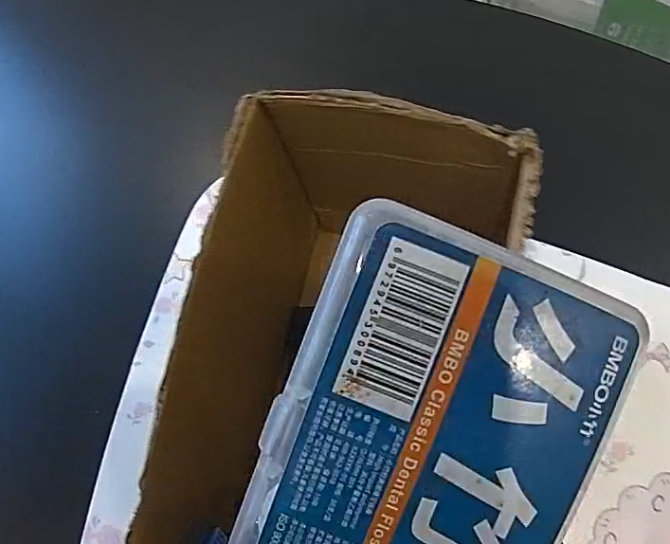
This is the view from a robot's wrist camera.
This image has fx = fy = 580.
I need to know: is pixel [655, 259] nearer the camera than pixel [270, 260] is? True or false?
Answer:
false
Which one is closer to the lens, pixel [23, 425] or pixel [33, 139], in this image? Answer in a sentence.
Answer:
Pixel [23, 425] is closer to the camera.
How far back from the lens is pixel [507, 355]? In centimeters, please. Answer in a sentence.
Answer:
The depth is 8.7 cm.
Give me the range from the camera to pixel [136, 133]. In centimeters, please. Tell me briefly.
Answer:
37.7 cm.
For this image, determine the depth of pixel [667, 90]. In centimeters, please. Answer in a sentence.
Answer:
It's 34.7 cm away.
